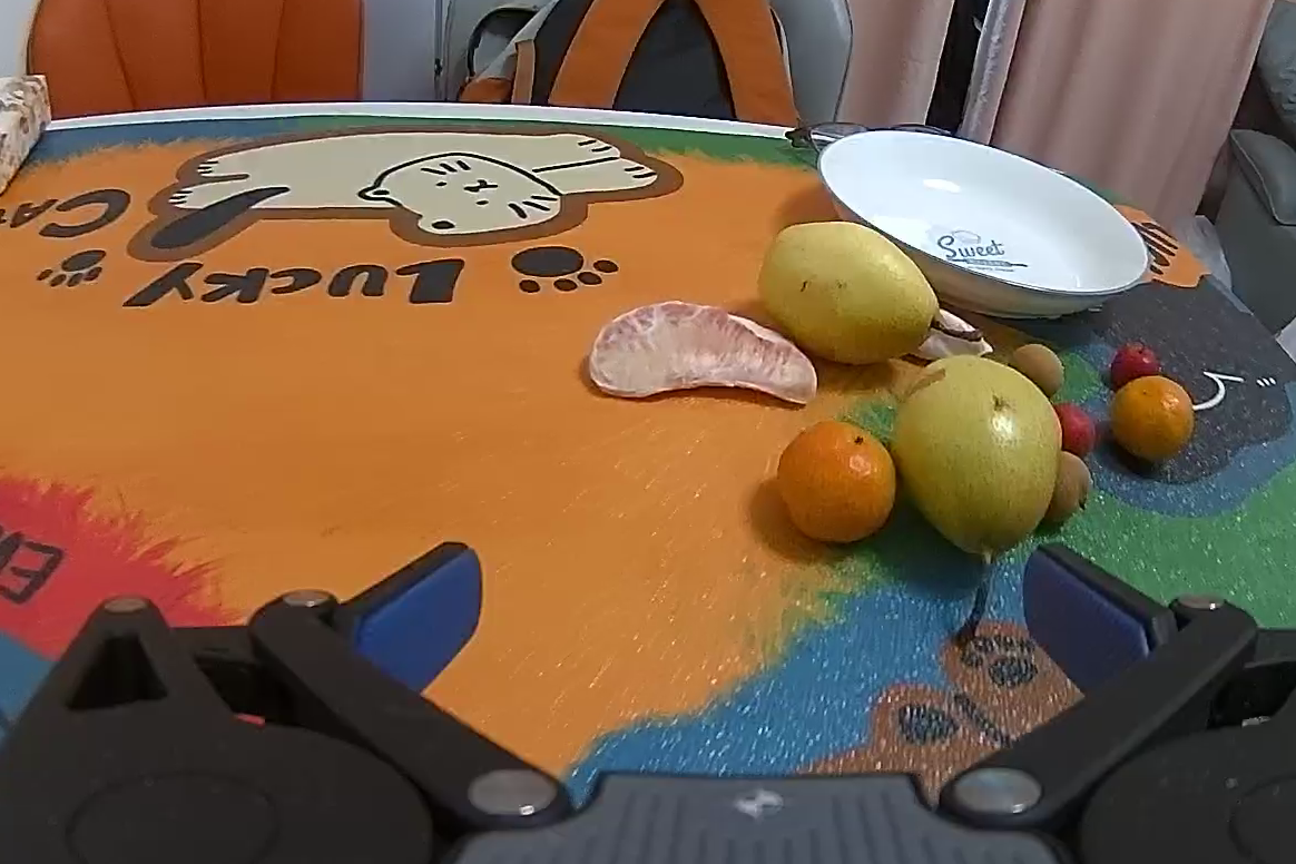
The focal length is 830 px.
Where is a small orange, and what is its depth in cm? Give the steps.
Pixel: (834, 472)
Edges: (811, 425), (863, 536)
Span in the image = √((863 - 811)² + (536 - 425)²) = 123 px
Actual span ≈ 4.2 cm
Distance = focal length · actual span / span in the image = 830 · 4.2 / 123 = 28.3 cm
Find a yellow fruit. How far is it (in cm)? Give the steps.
Pixel: (841, 291)
Edges: (764, 263), (931, 322)
Span in the image = √((931 - 764)² + (322 - 263)²) = 177 px
Actual span ≈ 7.7 cm
Distance = focal length · actual span / span in the image = 830 · 7.7 / 177 = 36.1 cm
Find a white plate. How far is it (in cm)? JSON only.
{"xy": [1001, 231], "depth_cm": 51.8}
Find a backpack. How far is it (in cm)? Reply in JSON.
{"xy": [625, 39], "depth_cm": 82.1}
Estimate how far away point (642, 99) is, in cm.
80.3
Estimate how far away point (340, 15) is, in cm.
91.5
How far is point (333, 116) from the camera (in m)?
0.546
